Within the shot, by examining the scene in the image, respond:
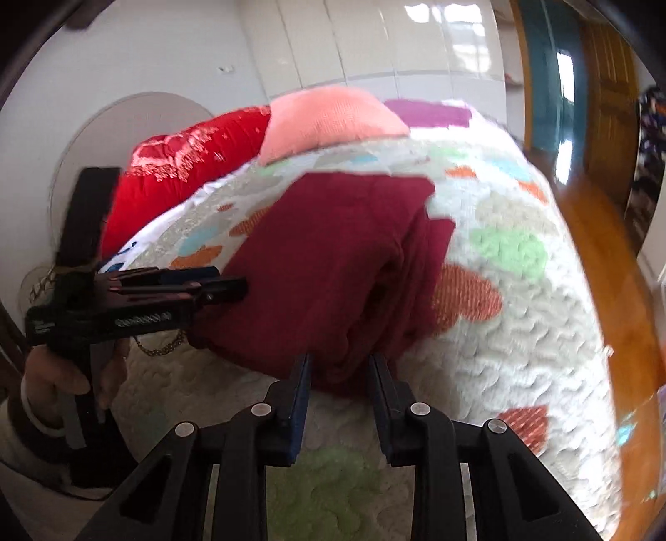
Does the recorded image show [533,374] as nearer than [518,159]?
Yes

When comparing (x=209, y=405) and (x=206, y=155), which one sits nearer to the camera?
(x=209, y=405)

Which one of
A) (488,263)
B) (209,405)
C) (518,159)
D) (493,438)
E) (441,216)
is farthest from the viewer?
(518,159)

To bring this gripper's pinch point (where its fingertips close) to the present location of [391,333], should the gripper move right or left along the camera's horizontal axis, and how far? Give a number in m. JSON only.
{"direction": "right", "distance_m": 0.034}

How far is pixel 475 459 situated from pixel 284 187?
44.7cm

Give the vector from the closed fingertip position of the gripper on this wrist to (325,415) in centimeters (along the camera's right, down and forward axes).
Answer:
(-0.6, 3.8, 1.6)

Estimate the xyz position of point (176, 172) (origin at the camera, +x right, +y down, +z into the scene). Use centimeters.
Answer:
(-42.2, -32.7, 54.2)

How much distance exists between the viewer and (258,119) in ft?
2.138

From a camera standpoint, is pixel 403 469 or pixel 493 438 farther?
pixel 403 469

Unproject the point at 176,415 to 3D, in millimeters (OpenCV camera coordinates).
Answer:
(-122, 94, 157)

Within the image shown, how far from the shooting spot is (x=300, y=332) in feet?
0.428

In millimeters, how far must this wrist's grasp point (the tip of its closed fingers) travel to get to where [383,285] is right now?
56

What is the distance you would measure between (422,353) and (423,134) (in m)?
0.593

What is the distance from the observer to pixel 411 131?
538 millimetres

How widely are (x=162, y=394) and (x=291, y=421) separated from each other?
17.3 cm

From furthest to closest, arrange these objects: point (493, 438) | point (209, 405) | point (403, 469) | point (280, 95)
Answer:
point (280, 95) > point (209, 405) > point (403, 469) > point (493, 438)

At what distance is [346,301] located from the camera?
134 millimetres

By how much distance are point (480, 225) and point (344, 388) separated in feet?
0.739

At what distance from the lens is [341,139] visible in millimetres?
551

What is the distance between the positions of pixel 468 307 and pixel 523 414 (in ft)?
0.303

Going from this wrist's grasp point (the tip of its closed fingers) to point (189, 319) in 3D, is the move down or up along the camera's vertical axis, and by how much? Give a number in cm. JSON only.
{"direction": "up", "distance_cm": 2.5}

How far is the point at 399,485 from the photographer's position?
106 mm

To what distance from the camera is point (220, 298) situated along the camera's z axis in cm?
14.7

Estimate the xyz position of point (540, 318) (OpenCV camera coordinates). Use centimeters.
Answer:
(16.2, 1.9, 15.2)

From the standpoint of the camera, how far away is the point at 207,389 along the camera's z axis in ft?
0.552

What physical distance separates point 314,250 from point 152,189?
634 mm

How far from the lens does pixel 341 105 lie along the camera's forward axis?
0.499 m
